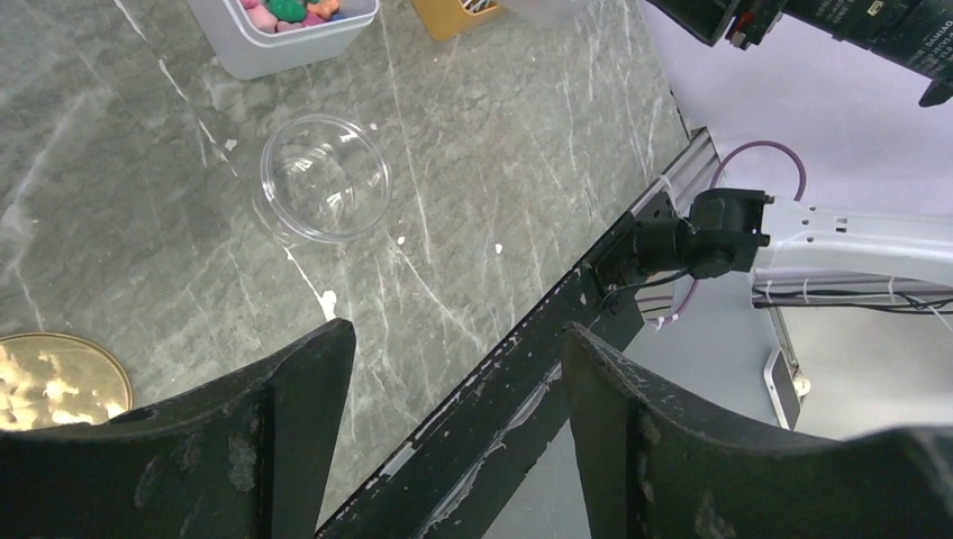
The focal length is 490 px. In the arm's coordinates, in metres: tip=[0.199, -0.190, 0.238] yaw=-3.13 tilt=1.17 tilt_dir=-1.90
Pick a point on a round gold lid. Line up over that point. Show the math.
Round gold lid: at (51, 381)
Spot straight below the gripper: (255, 340)
Error right in the picture ≈ -0.102 m
Error up in the picture ≈ -0.024 m
Picture right, in the arm's axes = (cos(yaw), sin(yaw)) = (cos(-3.13), sin(-3.13)) = (-1.000, -0.012)
Picture up, in the arm's axes = (-sin(yaw), cos(yaw)) = (0.012, -1.000)
Move = error right × picture right + error up × picture up = -0.102 × (-1.000, -0.012) + (-0.024) × (0.012, -1.000) = (0.102, 0.025) m
New position = tip + move = (0.199, -0.190) + (0.102, 0.025) = (0.301, -0.165) m
Length of the move = √(0.102² + 0.025²) = 0.105 m
Lined up before moving (within 0.02 m)? 0.105 ≥ 0.02, so no
